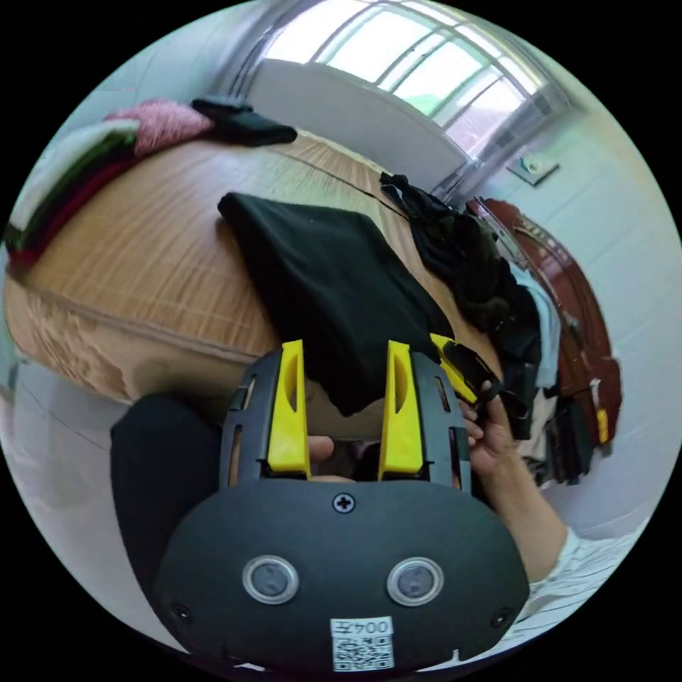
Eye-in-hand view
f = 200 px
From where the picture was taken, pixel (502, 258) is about 636 mm away.
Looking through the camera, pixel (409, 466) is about 60 mm away.
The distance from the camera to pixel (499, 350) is 673 mm.
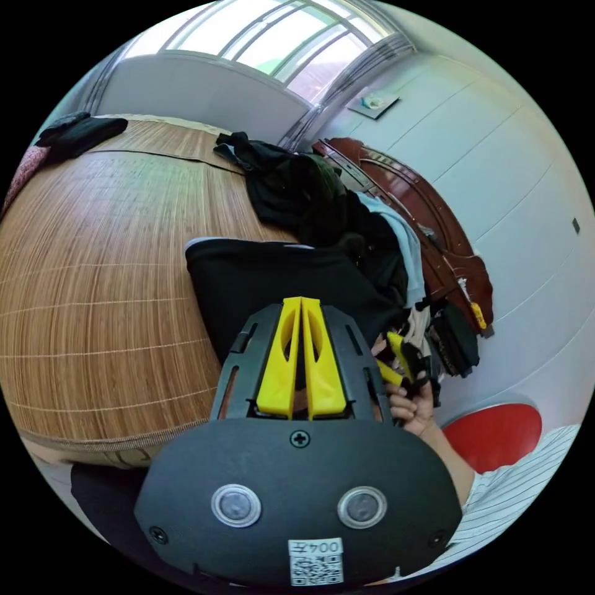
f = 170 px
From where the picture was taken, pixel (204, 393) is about 204 mm away.
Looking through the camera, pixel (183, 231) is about 310 mm away.
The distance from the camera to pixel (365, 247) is 652 mm.
